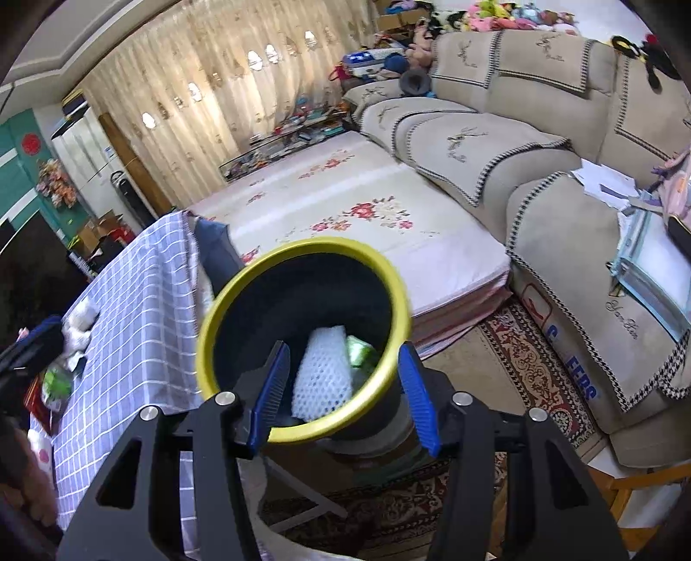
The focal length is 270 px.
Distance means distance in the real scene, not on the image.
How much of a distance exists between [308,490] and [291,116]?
9.148ft

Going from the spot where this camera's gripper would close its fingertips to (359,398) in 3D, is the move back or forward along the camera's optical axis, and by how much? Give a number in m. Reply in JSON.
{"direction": "forward", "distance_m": 0.051}

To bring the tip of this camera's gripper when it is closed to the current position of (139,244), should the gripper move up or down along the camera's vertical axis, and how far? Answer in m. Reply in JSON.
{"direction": "up", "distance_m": 0.107}

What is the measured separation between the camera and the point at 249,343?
32.9cm

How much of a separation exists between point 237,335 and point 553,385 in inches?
36.05

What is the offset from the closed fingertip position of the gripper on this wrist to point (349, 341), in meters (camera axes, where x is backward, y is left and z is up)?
(-0.257, -0.008, -0.051)

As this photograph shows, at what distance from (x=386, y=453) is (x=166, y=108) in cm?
304.0

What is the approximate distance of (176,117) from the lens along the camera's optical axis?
6.121 ft

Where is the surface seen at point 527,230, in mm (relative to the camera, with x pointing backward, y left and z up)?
(-584, -497, 141)

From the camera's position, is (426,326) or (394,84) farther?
(394,84)

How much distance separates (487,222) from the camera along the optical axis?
2.679 ft

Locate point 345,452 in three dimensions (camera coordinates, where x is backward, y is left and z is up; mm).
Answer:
(-373, -4, -281)

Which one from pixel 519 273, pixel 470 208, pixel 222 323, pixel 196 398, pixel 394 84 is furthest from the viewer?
pixel 394 84

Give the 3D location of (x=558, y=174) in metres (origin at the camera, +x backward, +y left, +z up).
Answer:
(-0.536, -0.627, 0.316)

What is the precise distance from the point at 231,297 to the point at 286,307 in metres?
0.080

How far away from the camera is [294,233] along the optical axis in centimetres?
123.9

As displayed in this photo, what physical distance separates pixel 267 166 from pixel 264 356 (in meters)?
2.154

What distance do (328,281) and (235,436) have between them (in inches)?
11.31

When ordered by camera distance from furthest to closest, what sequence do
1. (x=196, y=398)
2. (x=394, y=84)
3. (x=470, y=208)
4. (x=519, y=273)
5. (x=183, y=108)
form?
(x=183, y=108)
(x=394, y=84)
(x=470, y=208)
(x=519, y=273)
(x=196, y=398)

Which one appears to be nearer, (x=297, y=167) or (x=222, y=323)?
(x=222, y=323)

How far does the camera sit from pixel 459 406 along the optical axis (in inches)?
2.74

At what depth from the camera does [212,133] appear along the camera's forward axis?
213.9cm

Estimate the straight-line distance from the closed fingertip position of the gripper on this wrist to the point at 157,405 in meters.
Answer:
0.190

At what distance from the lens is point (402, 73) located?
151.9cm

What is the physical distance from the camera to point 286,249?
32.2 centimetres

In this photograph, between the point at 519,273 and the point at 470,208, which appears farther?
the point at 470,208

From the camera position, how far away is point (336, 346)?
36.4 centimetres
